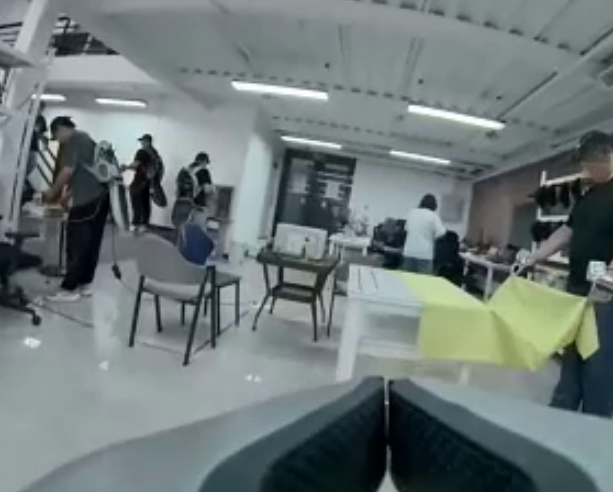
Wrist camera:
Question: Tell me: point (469, 14) or point (238, 97), which is nearer the camera? Return JSON.
Answer: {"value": "point (469, 14)"}

Question: How far is point (368, 334) from me, looking through this camera? (Unit: cm) Return JSON.
Answer: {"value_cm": 135}

Question: How far does point (328, 73) lie from the point of view of this shot? (Unit: cm) Return JSON.
Answer: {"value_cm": 384}

